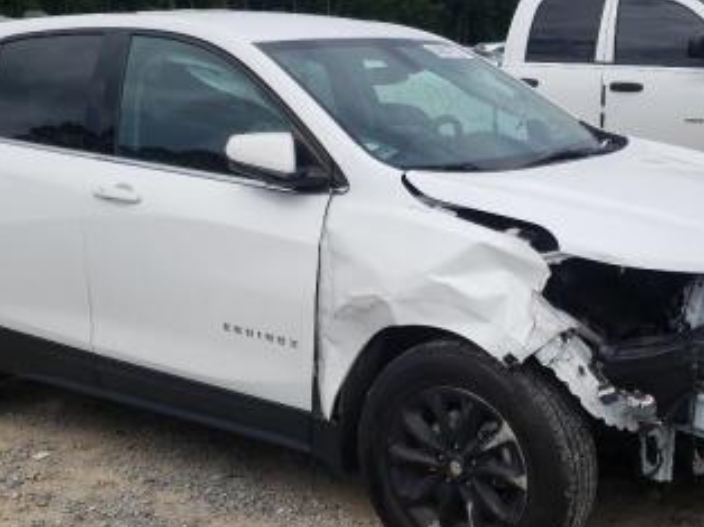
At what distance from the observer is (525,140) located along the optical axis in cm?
435

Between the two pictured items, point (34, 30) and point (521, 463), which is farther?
point (34, 30)

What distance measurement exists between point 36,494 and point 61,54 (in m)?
1.76

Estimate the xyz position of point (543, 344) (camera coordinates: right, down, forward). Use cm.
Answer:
(55, 23, 324)

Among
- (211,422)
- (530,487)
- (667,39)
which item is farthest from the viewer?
(667,39)

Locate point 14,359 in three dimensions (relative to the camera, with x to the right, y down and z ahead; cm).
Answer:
(-140, 40, 479)

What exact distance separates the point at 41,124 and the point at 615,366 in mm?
2619

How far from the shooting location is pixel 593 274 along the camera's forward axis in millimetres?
3557

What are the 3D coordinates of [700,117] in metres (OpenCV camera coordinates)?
(2.72, -1.14, 8.76)

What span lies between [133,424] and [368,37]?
201cm

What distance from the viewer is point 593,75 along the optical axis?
9198 millimetres

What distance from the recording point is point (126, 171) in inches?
169

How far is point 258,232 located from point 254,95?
519 mm

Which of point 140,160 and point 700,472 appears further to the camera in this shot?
point 140,160

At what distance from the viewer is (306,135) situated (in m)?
3.86

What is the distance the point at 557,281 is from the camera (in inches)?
138

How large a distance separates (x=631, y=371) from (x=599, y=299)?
351 millimetres

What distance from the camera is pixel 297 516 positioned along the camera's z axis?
4.11 meters

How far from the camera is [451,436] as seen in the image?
3.45m

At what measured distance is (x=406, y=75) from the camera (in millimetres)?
4391

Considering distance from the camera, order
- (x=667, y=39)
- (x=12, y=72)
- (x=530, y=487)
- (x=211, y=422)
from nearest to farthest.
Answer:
(x=530, y=487) → (x=211, y=422) → (x=12, y=72) → (x=667, y=39)

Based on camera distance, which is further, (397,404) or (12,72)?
(12,72)

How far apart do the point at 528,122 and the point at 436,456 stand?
5.39 ft
